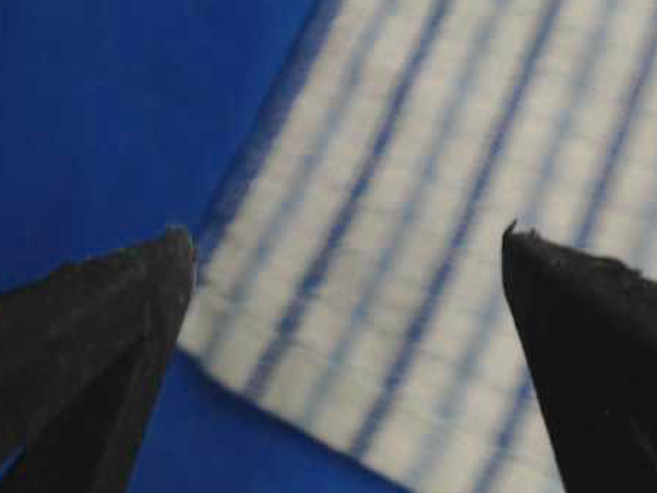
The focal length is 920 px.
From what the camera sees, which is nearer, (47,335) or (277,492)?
(47,335)

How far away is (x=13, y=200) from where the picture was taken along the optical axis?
222 mm

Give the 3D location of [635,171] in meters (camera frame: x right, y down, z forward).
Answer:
(0.075, -0.018, 0.224)

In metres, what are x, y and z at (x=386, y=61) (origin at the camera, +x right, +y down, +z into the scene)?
(0.015, -0.048, 0.239)

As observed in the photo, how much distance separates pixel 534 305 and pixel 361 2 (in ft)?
0.413

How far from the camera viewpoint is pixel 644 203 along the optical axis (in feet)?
0.725

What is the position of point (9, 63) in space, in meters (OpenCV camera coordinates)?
(-0.079, -0.046, 0.229)

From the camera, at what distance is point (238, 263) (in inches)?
8.93

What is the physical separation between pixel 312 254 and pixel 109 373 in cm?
9.2

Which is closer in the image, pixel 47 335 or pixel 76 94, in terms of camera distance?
pixel 47 335

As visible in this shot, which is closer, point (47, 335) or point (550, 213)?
point (47, 335)

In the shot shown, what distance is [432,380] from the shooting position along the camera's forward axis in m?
0.216

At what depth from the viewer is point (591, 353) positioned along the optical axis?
0.119m

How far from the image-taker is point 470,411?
0.700 ft

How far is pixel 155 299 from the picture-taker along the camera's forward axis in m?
0.146

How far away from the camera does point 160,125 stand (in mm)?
227

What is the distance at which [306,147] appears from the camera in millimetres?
234

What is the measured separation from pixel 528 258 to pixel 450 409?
7.6 centimetres

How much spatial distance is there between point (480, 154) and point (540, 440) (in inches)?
2.77

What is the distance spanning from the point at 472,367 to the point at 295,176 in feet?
0.211
